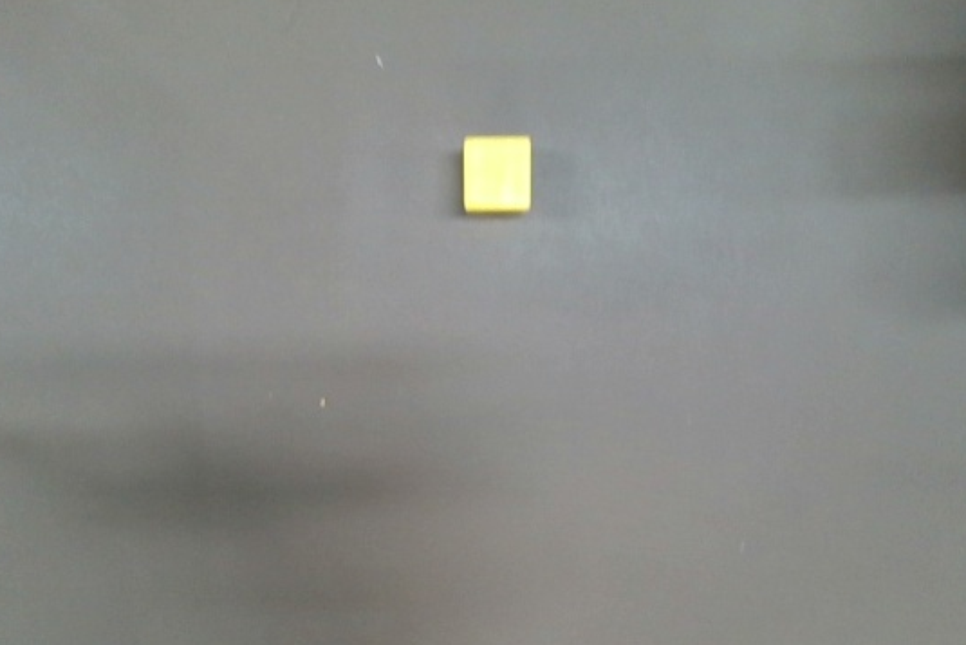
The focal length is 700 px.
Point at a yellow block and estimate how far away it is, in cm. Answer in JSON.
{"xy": [497, 174], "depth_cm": 51.2}
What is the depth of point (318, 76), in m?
0.544
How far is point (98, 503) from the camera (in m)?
0.620
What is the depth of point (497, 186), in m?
0.514
